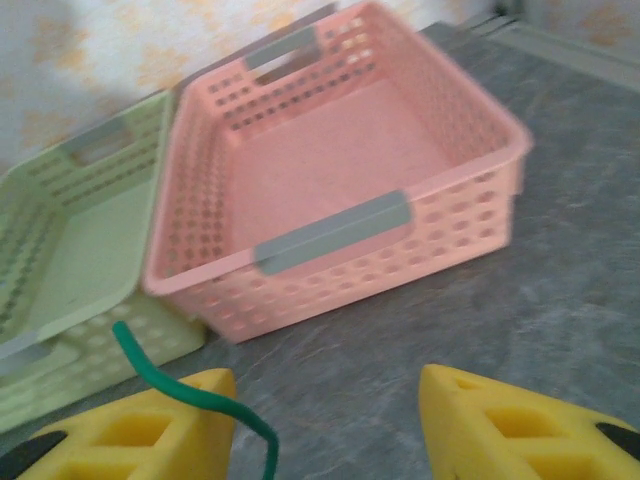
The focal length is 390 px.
Q: Which way to the green basket at pixel column 60, row 250 from the tool tip, left or right?
A: left
Q: Forward gap along the approach axis between gripper tips and the pink basket at pixel column 450, row 221 in millimetres?
A: 125
Q: State the lateral offset of the pink basket at pixel column 450, row 221 with respect to the gripper tips. In millimetres, please.
A: 68 right
Q: how far till the fingertips are even with the green basket at pixel column 60, row 250
In millimetres, please.
A: 310
